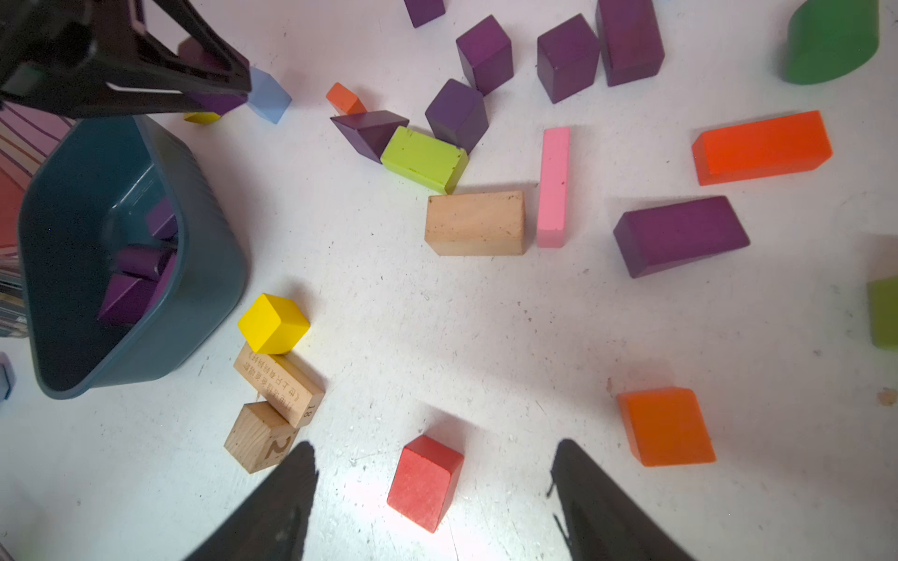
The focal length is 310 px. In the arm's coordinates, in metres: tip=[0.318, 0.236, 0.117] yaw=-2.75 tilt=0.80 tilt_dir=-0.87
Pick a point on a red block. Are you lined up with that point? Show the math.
Red block: at (425, 480)
Spot straight below the gripper: (488, 420)
Gap right in the picture ≈ -0.030 m
Gap up in the picture ≈ -0.026 m
Picture right, in the arm's axes = (cos(yaw), sin(yaw)) = (cos(-2.75), sin(-2.75)) = (-0.924, -0.382)
Picture up, in the arm's axes = (-sin(yaw), cos(yaw)) = (0.382, -0.924)
Move = gap right × picture right + gap up × picture up = -0.030 × (-0.924, -0.382) + (-0.026) × (0.382, -0.924) = (0.018, 0.035) m
Target = tip + move = (0.318, 0.236) + (0.018, 0.035) = (0.336, 0.271) m
Distance to move = √(0.018² + 0.035²) = 0.039 m
Lined up (within 0.02 m)? 0.039 ≥ 0.02, so no
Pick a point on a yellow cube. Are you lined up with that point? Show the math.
Yellow cube: at (272, 326)
Spot straight below the gripper: (488, 420)
Gap right in the picture ≈ -0.147 m
Gap up in the picture ≈ 0.056 m
Picture right, in the arm's axes = (cos(yaw), sin(yaw)) = (cos(-2.75), sin(-2.75)) = (-0.924, -0.382)
Picture up, in the arm's axes = (-sin(yaw), cos(yaw)) = (0.382, -0.924)
Move = gap right × picture right + gap up × picture up = -0.147 × (-0.924, -0.382) + 0.056 × (0.382, -0.924) = (0.157, 0.004) m
Target = tip + move = (0.318, 0.236) + (0.157, 0.004) = (0.475, 0.240) m
Distance to move = √(0.157² + 0.004²) = 0.157 m
Lined up (within 0.02 m)? 0.157 ≥ 0.02, so no
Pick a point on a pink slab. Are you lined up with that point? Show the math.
Pink slab: at (556, 139)
Spot straight below the gripper: (488, 420)
Gap right in the picture ≈ 0.053 m
Gap up in the picture ≈ 0.152 m
Picture right, in the arm's axes = (cos(yaw), sin(yaw)) = (cos(-2.75), sin(-2.75)) = (-0.924, -0.382)
Picture up, in the arm's axes = (-sin(yaw), cos(yaw)) = (0.382, -0.924)
Move = gap right × picture right + gap up × picture up = 0.053 × (-0.924, -0.382) + 0.152 × (0.382, -0.924) = (0.009, -0.161) m
Target = tip + move = (0.318, 0.236) + (0.009, -0.161) = (0.327, 0.075) m
Distance to move = √(0.009² + (-0.161)²) = 0.161 m
Lined up (within 0.02 m)? 0.161 ≥ 0.02, so no
